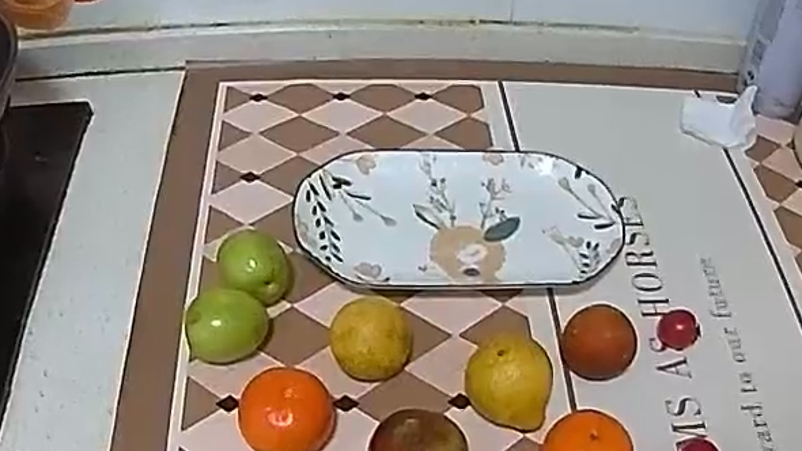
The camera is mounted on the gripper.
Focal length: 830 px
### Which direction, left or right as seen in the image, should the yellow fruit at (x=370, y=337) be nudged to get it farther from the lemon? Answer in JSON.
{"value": "left"}

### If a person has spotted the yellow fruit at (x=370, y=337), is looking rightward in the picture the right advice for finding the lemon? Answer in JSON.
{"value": "yes"}

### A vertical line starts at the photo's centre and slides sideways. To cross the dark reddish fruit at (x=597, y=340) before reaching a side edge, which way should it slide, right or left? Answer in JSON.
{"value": "right"}

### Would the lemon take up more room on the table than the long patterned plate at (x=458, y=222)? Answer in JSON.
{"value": "no"}

